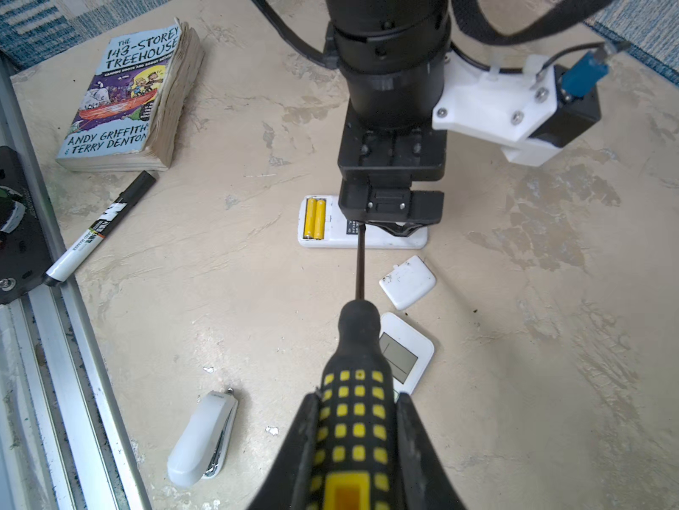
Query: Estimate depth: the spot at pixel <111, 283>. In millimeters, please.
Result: Around 318 millimetres
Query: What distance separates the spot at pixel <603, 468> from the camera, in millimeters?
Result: Around 222 millimetres
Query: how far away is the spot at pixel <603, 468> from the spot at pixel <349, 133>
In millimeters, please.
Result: Around 316 millimetres
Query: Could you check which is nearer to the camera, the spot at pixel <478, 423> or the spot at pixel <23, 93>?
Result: The spot at pixel <478, 423>
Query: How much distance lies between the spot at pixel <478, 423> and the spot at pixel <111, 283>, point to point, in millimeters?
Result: Around 384 millimetres
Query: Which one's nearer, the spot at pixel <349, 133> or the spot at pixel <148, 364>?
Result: The spot at pixel <349, 133>
